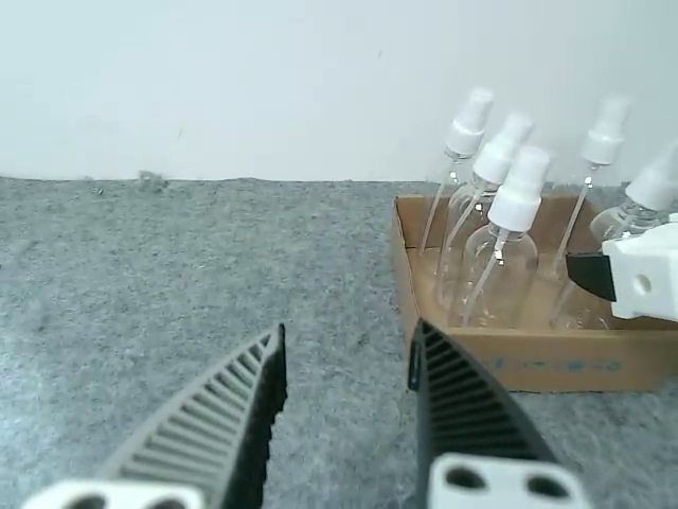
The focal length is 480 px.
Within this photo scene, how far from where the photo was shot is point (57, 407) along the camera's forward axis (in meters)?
0.305

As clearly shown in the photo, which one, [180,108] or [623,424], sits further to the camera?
[180,108]

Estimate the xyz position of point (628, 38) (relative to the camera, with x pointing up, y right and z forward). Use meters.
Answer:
(0.197, 0.264, 0.431)

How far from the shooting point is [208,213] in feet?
1.571

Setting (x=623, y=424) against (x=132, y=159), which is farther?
(x=132, y=159)

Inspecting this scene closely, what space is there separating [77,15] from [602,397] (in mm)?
525

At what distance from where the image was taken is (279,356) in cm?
11.6

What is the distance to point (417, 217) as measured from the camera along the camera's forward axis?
400 millimetres

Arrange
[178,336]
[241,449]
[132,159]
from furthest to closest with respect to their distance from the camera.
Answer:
1. [132,159]
2. [178,336]
3. [241,449]

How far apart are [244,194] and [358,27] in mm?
197

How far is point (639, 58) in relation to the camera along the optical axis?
0.441m

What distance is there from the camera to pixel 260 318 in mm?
362

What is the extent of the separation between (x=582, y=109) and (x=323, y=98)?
0.839 feet

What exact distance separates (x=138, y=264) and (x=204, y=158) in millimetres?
156

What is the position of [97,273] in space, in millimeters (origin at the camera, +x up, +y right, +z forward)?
(-14, -204, 410)

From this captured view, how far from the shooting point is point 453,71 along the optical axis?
455 mm

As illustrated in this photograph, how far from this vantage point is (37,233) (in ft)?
1.500

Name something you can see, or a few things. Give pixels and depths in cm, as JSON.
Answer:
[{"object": "pale wall", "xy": [265, 74], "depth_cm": 46.3}]
